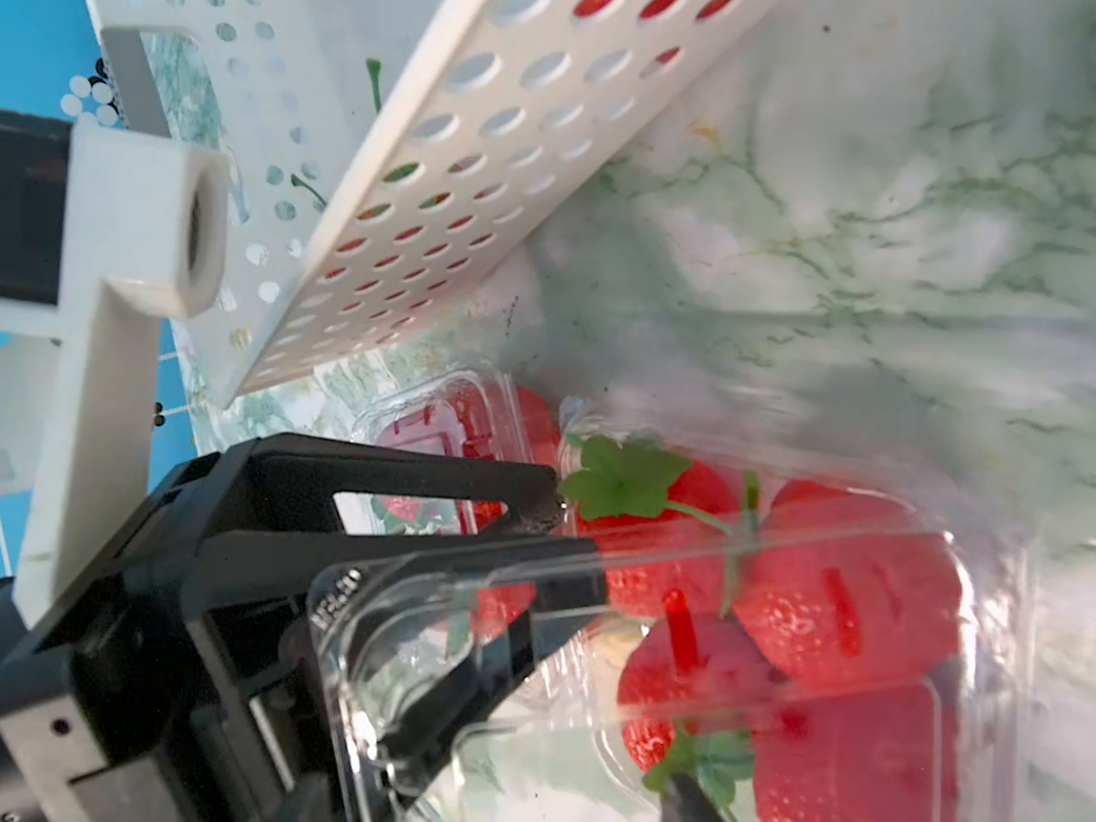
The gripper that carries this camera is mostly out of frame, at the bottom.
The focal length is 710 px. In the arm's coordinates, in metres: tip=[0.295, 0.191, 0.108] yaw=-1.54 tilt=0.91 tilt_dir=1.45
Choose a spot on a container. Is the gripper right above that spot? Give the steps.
Container: at (797, 653)
Going straight down, the gripper lands at: (736, 636)
Gap right in the picture ≈ 0.009 m
Gap up in the picture ≈ -0.001 m
Picture right, in the arm's axes = (cos(yaw), sin(yaw)) = (cos(-1.54), sin(-1.54)) = (0.031, -1.000)
Picture up, in the arm's axes = (-sin(yaw), cos(yaw)) = (1.000, 0.031)
Move = gap right · picture right + gap up · picture up = 0.009 · (0.031, -1.000) + (-0.001) · (1.000, 0.031) = (-0.001, -0.009) m
New position = tip + move = (0.295, 0.191) + (-0.001, -0.009) = (0.294, 0.182) m
Distance to move = √((-0.001)² + (-0.009)²) = 0.009 m
Lined up (within 0.02 m)? 0.009 < 0.02, so yes
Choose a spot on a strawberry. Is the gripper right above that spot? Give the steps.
Strawberry: at (853, 596)
Going straight down, the gripper lands at: (736, 636)
Gap right in the picture ≈ 0.013 m
Gap up in the picture ≈ 0.009 m
Picture right, in the arm's axes = (cos(yaw), sin(yaw)) = (cos(-1.54), sin(-1.54)) = (0.031, -1.000)
Picture up, in the arm's axes = (-sin(yaw), cos(yaw)) = (1.000, 0.031)
Move = gap right · picture right + gap up · picture up = 0.013 · (0.031, -1.000) + 0.009 · (1.000, 0.031) = (0.009, -0.013) m
New position = tip + move = (0.295, 0.191) + (0.009, -0.013) = (0.304, 0.178) m
Distance to move = √(0.009² + (-0.013)²) = 0.016 m
Lined up (within 0.02 m)? 0.016 < 0.02, so yes
